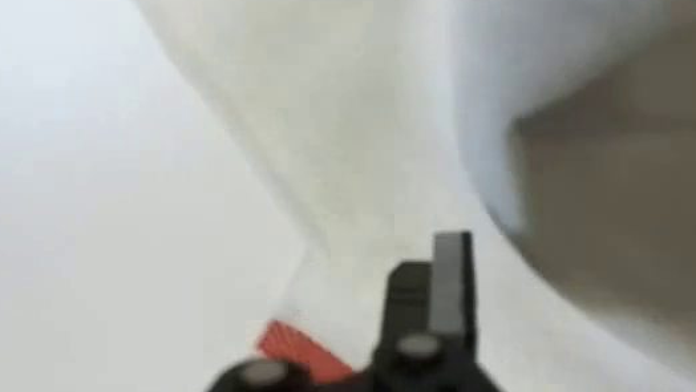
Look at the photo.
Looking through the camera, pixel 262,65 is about 209 mm away.
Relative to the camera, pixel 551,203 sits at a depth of 192 mm.
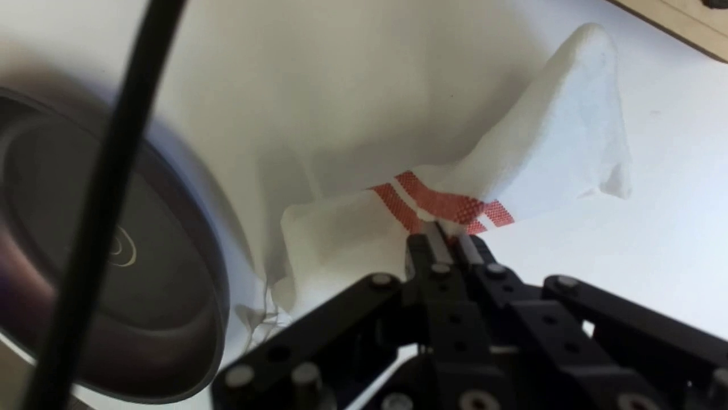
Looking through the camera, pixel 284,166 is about 298 mm away.
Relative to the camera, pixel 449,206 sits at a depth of 172 mm.
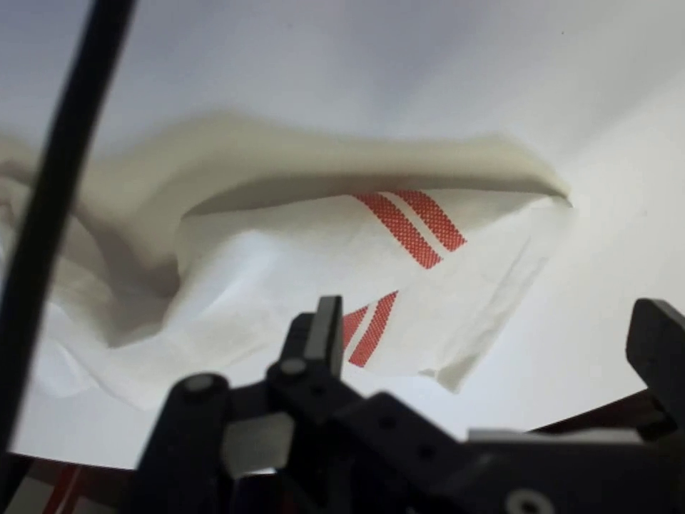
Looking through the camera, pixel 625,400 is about 357 mm away.
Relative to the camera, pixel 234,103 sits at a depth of 235 mm.
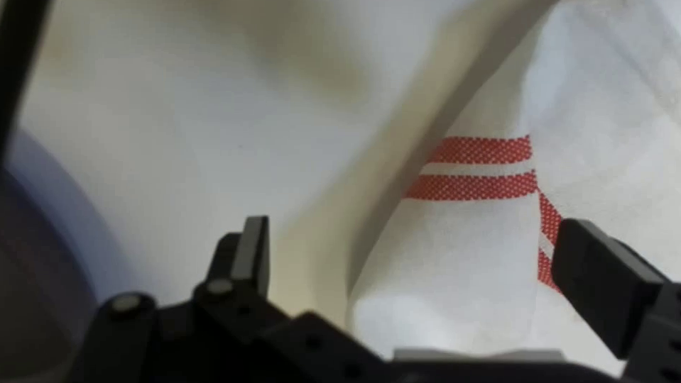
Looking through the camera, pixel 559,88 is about 198 mm away.
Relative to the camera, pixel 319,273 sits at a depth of 271 mm.
